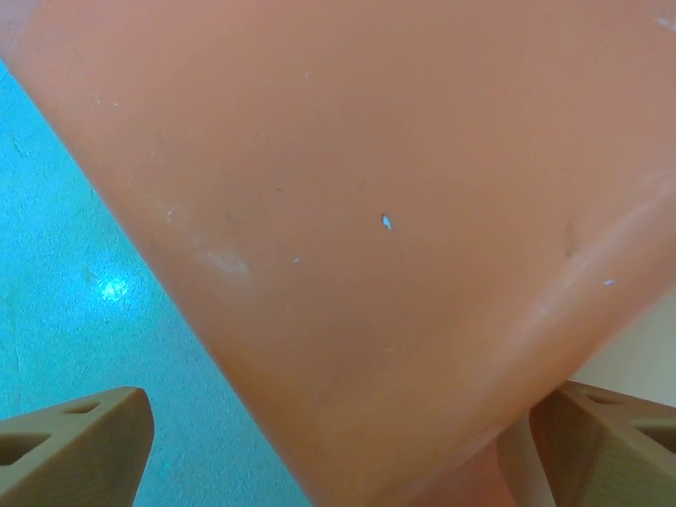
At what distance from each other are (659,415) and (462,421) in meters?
0.034

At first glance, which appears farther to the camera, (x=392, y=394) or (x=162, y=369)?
(x=162, y=369)

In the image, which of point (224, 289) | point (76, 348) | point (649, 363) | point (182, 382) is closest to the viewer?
point (224, 289)

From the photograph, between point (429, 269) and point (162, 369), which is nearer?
point (429, 269)

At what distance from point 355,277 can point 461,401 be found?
30 mm

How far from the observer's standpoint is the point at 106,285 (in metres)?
0.181

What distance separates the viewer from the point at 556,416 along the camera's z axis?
0.084m

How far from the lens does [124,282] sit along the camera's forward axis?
178 mm

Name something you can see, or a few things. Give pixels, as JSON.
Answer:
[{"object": "paper", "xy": [370, 211]}]

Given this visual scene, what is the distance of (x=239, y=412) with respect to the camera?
0.149 m

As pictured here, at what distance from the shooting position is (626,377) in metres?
0.113

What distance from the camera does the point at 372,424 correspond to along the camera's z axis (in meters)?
0.077

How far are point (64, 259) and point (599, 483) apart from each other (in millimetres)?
214

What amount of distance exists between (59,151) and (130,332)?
107 millimetres

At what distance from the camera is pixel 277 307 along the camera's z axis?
8.4cm

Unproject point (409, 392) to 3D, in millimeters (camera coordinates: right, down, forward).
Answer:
(14, 26, 76)

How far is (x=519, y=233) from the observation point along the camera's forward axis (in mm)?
76

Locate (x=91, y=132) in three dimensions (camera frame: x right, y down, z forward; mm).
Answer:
(-62, -30, 105)
